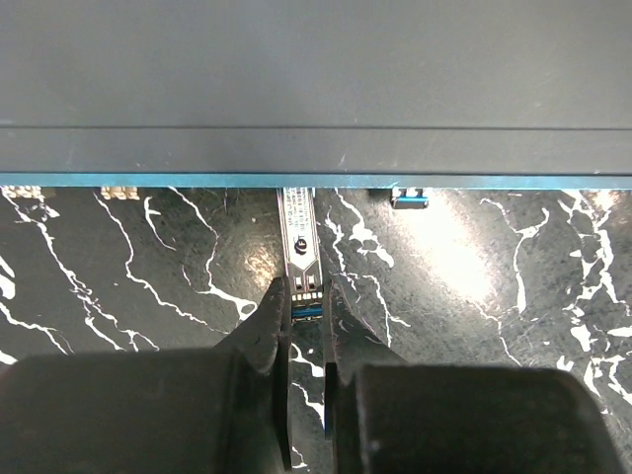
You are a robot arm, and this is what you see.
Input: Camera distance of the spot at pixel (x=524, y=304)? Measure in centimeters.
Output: The spot at pixel (x=524, y=304) sits about 18.6 centimeters away.
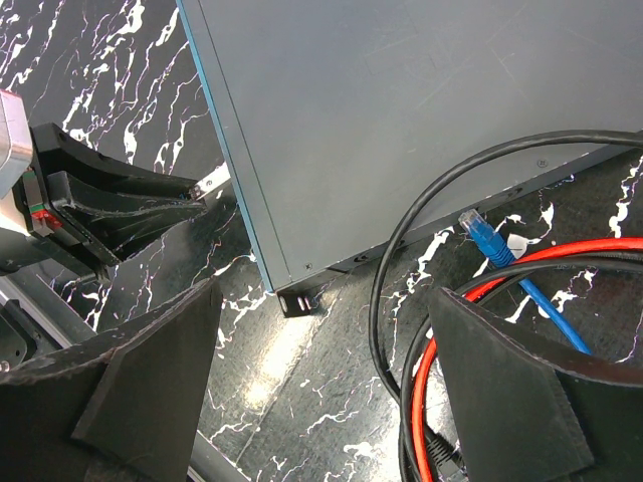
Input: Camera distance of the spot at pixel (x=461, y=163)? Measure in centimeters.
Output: The spot at pixel (x=461, y=163) sits about 21.8 centimeters away.
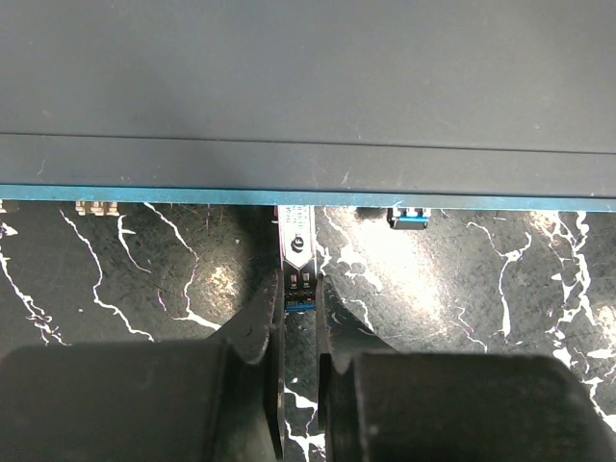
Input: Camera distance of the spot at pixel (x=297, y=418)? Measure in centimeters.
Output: The spot at pixel (x=297, y=418) sits about 17.7 centimeters away.
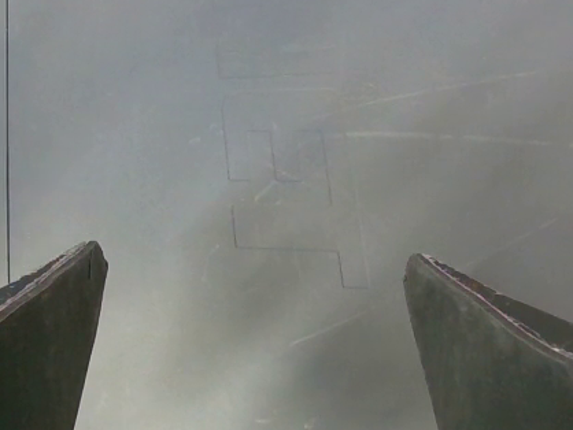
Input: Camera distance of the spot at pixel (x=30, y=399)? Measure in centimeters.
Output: The spot at pixel (x=30, y=399) sits about 10.1 centimeters away.
